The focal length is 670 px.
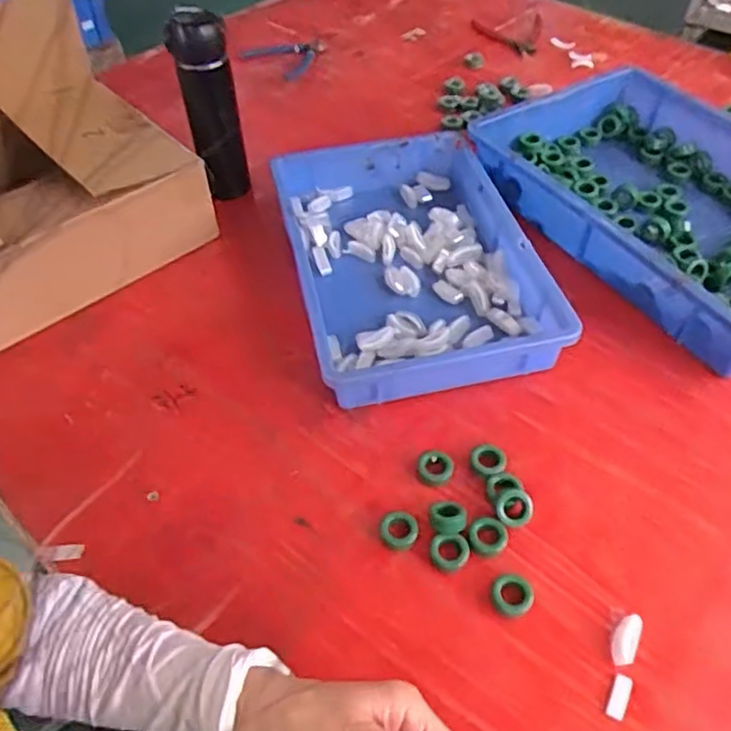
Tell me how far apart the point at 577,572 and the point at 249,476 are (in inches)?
11.19

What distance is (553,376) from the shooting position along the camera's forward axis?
2.139 feet

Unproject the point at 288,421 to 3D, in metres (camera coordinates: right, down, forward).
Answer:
(-0.071, 0.052, 0.622)

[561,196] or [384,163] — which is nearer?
[561,196]

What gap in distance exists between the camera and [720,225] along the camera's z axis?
807 millimetres

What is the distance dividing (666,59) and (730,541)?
844 millimetres

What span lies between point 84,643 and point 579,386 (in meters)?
0.472

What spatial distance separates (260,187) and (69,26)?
263 mm

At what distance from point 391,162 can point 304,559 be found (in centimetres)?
50.3

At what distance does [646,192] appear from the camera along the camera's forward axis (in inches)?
31.90

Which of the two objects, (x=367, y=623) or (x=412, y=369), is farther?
(x=412, y=369)

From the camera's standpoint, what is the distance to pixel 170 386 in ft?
2.148

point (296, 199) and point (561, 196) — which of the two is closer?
point (561, 196)

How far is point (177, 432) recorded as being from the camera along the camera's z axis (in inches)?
24.74

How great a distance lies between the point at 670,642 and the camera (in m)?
0.489

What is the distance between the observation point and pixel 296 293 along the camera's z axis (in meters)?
0.752

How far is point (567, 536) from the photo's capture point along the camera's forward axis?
1.778 ft

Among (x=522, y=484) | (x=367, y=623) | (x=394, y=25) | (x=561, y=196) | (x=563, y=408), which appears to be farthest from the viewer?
(x=394, y=25)

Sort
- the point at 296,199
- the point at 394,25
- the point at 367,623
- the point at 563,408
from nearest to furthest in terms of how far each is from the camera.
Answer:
the point at 367,623 < the point at 563,408 < the point at 296,199 < the point at 394,25

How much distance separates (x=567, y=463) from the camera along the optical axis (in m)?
0.588

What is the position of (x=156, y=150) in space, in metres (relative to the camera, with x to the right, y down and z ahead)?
(-0.232, -0.238, 0.740)

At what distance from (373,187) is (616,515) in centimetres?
49.2

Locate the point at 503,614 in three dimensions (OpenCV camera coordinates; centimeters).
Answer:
(10.3, 18.7, 50.1)
